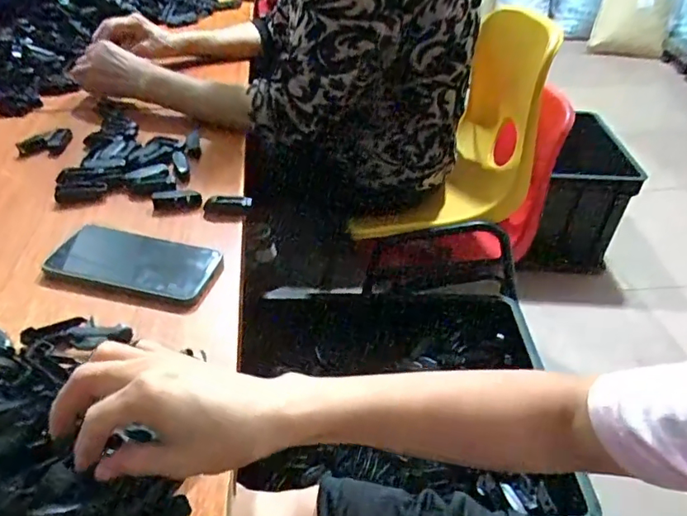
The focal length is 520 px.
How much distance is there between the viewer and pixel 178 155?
2.213 feet

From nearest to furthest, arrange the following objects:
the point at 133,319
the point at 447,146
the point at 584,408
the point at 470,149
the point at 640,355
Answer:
1. the point at 584,408
2. the point at 133,319
3. the point at 447,146
4. the point at 470,149
5. the point at 640,355

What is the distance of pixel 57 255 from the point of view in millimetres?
516

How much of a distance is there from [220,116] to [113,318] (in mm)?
413

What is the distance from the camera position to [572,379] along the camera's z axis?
35.3 cm

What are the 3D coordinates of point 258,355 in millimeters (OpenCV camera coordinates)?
(-149, 171, 909)

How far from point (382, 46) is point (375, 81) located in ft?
0.170

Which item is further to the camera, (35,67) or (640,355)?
(640,355)

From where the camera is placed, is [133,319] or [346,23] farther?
[346,23]

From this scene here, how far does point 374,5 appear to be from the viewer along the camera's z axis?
0.698 meters

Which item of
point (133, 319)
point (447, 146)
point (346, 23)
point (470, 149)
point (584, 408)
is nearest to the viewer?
point (584, 408)

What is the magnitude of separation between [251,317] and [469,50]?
22.70 inches

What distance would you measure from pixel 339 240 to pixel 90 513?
2.292ft

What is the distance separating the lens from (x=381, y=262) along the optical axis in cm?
96.5

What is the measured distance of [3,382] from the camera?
364mm

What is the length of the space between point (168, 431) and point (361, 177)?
2.122 ft

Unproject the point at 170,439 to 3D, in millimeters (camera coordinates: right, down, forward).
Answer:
(-92, 97, 278)

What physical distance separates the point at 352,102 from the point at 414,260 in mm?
325

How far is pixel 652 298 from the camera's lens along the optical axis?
1.424m

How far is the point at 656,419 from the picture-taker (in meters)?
0.283

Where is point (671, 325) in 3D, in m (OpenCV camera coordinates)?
(0.842, 0.173, 1.334)

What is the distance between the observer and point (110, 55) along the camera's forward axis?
78.0 centimetres

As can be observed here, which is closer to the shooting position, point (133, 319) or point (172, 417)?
point (172, 417)
